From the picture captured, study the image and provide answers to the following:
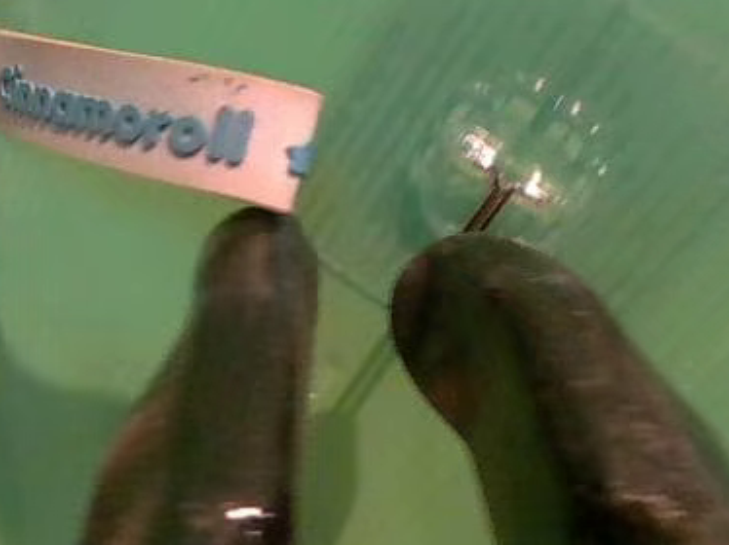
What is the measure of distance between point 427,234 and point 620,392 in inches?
1.93

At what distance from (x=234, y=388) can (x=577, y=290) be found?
43 mm

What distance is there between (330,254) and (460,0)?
4.0 cm

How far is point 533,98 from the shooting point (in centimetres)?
10.6

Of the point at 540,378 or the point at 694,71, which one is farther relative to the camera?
the point at 694,71

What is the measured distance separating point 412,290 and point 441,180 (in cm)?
1.7

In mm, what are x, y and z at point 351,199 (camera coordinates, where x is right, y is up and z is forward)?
(-2, 11, 114)

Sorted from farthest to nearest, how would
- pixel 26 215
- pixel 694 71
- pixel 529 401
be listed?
pixel 26 215, pixel 694 71, pixel 529 401

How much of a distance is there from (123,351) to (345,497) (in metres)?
0.04

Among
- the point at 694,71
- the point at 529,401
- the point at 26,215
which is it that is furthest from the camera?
the point at 26,215

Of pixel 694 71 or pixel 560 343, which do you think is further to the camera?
pixel 694 71

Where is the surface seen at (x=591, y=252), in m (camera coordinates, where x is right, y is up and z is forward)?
(0.030, 0.003, 0.110)

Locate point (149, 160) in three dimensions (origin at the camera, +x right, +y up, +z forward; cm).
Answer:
(-2.9, 1.5, 10.4)

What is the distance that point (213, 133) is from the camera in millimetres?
102

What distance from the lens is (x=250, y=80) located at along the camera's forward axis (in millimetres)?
100

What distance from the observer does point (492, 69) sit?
106mm

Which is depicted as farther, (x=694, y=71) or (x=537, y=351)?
(x=694, y=71)

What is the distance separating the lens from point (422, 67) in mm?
108

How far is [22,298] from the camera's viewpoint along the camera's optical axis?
0.441 ft

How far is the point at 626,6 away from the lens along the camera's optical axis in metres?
0.10

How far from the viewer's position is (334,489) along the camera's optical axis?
0.415 ft

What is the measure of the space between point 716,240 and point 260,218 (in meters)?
0.06

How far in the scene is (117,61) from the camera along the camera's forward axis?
106 millimetres
